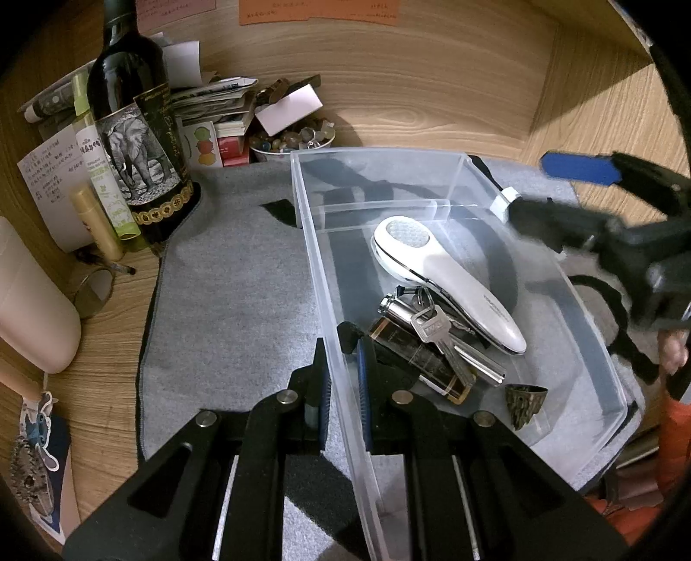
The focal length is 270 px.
[request] Say how far the grey mat near (238, 302) is from the dark amber-ended case near (414, 354).
[reply] About 133 millimeters.
[request] depth check: the spot at pixel (302, 107) beyond the spot at pixel (507, 316)? Return a boolean.
[reply] True
[request] Guess how far the spot near (436, 341) is from the lens.
[reply] About 159 millimeters.
[request] Give me the range from the camera to the chrome cylinder near (483, 367).
[reply] About 153 millimeters.
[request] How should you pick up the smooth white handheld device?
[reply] Close your jaws gently across its narrow handle, and lift it slowly so it doesn't slip.
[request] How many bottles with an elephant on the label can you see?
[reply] There is one bottle with an elephant on its label.
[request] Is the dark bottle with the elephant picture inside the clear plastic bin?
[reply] No, it's outside the bin.
